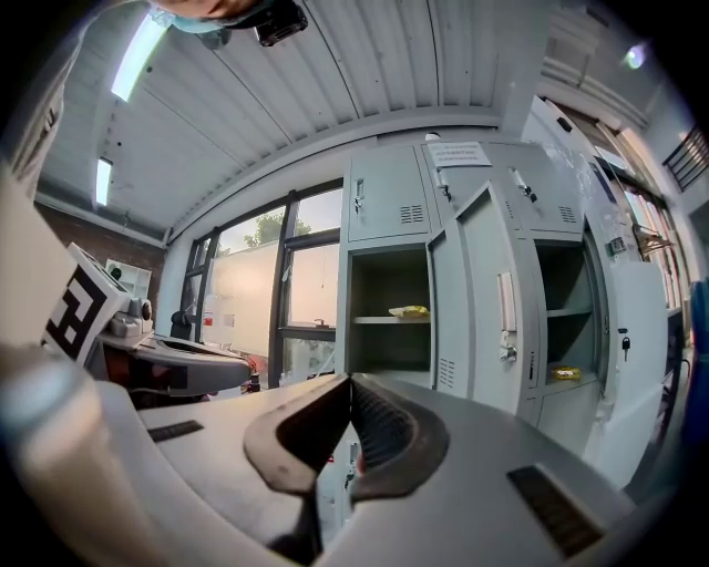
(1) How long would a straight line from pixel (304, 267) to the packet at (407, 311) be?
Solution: ~1203 millimetres.
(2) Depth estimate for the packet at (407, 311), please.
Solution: ~452 millimetres.
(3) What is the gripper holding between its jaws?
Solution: Nothing
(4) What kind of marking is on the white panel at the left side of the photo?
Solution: It has a bold black-and-white blocky square pattern, like a fiducial marker.
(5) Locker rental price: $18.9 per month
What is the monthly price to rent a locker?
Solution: $18.9
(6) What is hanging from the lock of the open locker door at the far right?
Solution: A key
